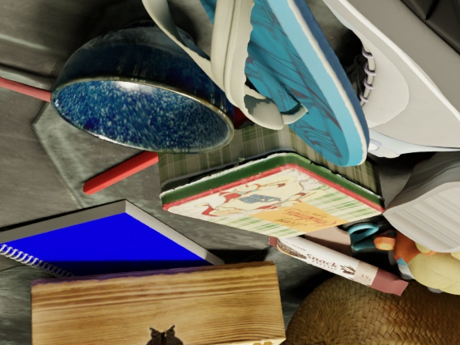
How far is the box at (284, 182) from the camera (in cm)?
60.8
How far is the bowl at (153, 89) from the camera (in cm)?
46.9
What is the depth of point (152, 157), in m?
0.615
